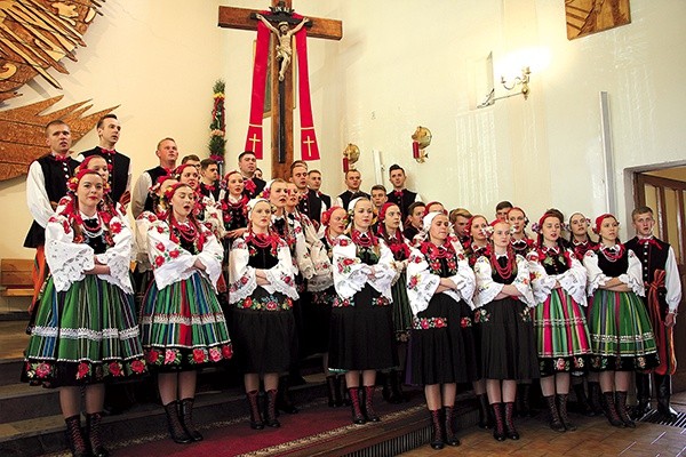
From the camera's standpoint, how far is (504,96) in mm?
5867

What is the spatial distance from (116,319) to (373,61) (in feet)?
16.2

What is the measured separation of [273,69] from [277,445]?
421 cm

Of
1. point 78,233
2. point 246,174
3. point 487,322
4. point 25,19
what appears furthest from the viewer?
point 25,19

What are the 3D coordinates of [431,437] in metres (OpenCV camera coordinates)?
(0.56, 1.32, 3.89)

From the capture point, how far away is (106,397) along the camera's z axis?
11.8 ft

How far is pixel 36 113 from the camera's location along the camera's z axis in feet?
21.5

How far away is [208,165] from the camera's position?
4773mm

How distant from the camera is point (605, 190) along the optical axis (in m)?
5.15

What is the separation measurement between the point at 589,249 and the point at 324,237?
6.43 feet

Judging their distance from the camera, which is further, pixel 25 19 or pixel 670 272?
pixel 25 19

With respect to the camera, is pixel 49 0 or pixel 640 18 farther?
pixel 49 0

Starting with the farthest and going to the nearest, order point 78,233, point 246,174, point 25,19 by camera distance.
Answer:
point 25,19 > point 246,174 > point 78,233

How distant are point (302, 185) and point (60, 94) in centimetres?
350

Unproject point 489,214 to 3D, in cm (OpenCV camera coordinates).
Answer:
(142, -14, 594)

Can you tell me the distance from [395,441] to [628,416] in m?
1.79

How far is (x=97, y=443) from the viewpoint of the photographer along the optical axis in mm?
3074

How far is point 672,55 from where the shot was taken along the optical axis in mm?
4879

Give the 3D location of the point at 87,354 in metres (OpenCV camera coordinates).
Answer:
(-1.22, 0.60, 2.93)

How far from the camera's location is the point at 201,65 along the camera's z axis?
8406mm

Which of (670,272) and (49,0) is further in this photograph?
(49,0)

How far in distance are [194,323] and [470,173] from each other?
3631mm

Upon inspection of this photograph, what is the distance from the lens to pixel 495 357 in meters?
3.85
